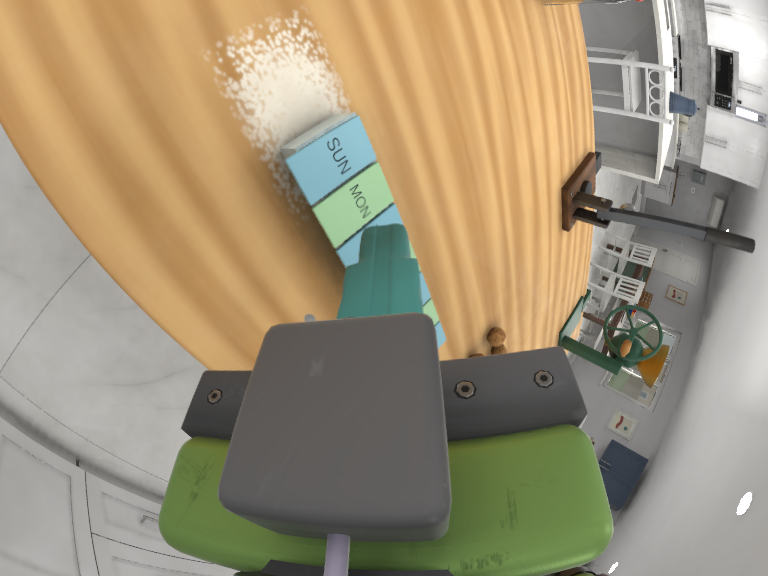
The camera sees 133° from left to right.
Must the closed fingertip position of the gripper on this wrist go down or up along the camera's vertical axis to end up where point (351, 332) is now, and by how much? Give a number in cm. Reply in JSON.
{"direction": "down", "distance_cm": 2.6}

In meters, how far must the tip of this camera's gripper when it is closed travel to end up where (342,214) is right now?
0.084

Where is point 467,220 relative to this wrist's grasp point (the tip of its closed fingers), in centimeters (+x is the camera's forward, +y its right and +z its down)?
(21.6, 9.5, -6.1)

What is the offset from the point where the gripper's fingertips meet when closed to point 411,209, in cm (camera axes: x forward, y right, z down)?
(15.2, 2.4, -5.7)

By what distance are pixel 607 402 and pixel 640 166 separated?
4.487 meters

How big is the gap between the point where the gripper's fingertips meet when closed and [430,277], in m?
0.214

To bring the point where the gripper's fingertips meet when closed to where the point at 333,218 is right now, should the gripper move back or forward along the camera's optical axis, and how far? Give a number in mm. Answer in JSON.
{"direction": "forward", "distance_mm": 67}

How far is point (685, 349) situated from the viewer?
4.516 m

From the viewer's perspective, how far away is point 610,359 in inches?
29.73

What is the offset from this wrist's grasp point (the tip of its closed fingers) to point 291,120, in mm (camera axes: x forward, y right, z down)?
(47, -66, -98)

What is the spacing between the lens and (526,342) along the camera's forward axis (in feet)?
2.197

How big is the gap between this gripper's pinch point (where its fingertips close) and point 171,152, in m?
0.146

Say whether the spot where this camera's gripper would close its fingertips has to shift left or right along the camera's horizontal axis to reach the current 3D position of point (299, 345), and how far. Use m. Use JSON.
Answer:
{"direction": "left", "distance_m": 0.016}

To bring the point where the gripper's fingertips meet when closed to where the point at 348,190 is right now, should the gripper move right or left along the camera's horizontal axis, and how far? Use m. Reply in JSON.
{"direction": "left", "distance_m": 0.027}

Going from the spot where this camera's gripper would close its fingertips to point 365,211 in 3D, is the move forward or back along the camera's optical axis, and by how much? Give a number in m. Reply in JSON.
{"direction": "forward", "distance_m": 0.082}

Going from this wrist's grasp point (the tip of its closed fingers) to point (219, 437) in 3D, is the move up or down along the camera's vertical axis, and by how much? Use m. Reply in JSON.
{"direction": "down", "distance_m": 0.054}

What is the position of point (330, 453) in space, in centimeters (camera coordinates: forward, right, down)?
(3.8, -0.7, 2.1)

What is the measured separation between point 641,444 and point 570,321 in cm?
544.1

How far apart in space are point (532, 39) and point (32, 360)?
155.6 centimetres

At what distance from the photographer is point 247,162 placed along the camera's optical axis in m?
0.197
